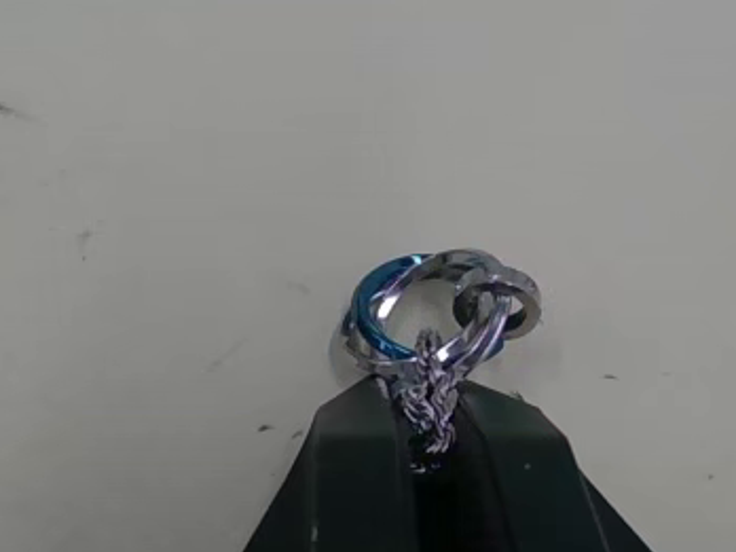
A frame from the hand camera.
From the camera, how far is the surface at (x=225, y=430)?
9.9cm or so.

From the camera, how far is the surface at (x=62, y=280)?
11.1cm or so.

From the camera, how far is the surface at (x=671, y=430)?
10.4cm or so.

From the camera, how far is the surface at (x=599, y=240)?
12.3cm or so.

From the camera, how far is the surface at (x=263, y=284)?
11.3cm or so.

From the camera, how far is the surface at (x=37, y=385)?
10.0cm or so.

